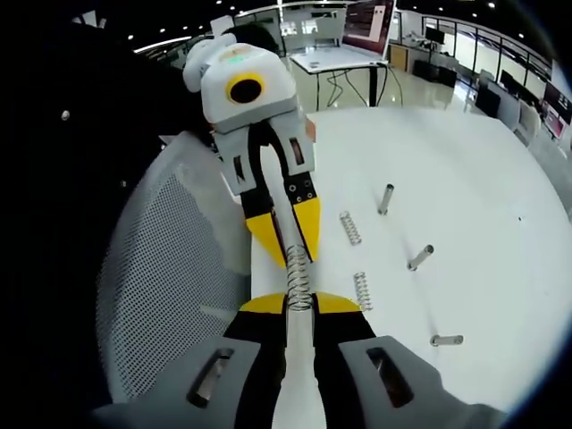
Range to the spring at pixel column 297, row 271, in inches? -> 5.2 inches
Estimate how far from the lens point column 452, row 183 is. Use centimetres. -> 28.7 centimetres
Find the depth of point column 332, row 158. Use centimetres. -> 37.6 centimetres
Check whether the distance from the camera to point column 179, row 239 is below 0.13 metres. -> no
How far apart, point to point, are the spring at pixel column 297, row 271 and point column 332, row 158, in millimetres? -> 300 millimetres
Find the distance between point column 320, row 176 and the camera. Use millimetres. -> 351 millimetres
